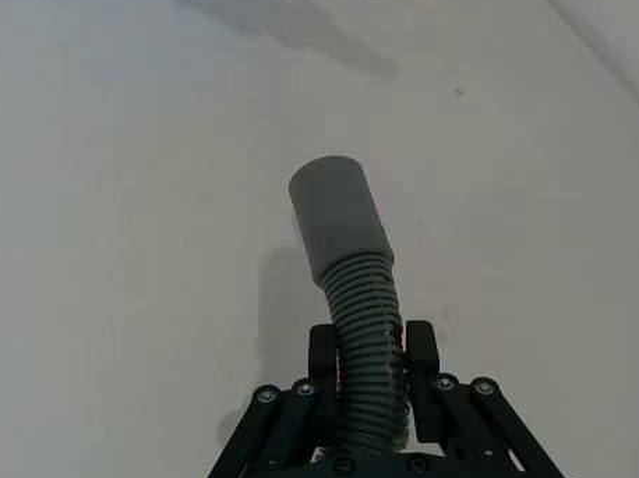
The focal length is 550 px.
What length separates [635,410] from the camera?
0.951ft

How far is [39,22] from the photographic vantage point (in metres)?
0.329

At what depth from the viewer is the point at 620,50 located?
1.419 feet

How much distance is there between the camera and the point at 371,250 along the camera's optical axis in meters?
0.172

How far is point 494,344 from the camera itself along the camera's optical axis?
0.956ft

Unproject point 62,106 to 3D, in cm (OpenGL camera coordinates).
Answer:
(-14.2, 7.4, -30.8)

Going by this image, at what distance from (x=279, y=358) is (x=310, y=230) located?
10.0cm

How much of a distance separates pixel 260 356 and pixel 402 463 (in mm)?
147

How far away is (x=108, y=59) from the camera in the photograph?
326 millimetres

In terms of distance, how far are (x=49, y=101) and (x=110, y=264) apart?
0.106 m

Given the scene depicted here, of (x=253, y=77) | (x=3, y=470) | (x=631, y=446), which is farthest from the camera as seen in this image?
(x=253, y=77)

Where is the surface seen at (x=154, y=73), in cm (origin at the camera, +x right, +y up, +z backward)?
(-9.7, 9.8, -32.6)

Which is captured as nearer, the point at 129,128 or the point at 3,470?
the point at 3,470

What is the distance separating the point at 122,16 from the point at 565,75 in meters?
0.309

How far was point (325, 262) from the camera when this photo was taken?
0.571 ft

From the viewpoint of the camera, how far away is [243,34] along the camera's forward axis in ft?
1.147

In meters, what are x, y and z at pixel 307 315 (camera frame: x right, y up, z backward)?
(-0.006, -0.038, -0.272)

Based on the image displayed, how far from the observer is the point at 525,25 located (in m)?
0.407

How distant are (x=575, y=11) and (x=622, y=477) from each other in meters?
0.371

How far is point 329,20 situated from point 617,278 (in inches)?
9.87

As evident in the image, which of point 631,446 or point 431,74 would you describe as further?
point 431,74

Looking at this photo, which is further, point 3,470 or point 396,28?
point 396,28

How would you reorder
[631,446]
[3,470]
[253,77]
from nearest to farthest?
[3,470] → [631,446] → [253,77]
